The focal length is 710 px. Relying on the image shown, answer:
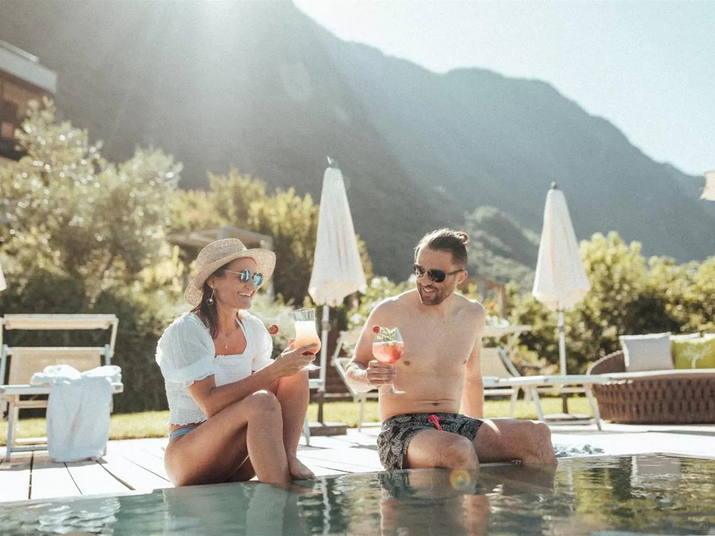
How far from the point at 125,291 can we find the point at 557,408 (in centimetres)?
747

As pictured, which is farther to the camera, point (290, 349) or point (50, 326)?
point (50, 326)

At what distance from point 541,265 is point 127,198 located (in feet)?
36.1

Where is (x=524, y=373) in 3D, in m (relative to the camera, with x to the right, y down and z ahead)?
(3.30, 2.09, 14.14)

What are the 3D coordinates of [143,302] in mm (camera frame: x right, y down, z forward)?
(-3729, 602, 12452)

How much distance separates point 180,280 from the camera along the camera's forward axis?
20.9 meters

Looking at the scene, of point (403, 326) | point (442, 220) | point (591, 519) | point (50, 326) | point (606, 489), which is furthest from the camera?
point (442, 220)

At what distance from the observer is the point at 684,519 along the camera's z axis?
6.24 feet

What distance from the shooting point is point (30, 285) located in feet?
37.7

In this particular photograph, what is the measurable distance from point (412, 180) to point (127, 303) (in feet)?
146

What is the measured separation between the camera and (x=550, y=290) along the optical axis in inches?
312

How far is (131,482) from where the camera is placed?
3.59 metres

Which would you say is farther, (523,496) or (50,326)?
(50,326)

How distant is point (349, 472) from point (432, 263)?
108 cm

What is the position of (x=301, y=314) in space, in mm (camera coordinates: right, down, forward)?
(-224, 185, 2835)

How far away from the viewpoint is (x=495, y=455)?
3.04 meters

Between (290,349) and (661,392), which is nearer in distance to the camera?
(290,349)

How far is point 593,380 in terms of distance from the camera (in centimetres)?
639

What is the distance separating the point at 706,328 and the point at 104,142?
1299 inches

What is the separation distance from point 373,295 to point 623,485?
12596 mm

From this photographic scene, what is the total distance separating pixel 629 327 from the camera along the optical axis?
14331mm

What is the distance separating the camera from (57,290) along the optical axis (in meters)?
11.7

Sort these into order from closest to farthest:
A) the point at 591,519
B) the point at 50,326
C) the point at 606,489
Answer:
the point at 591,519, the point at 606,489, the point at 50,326
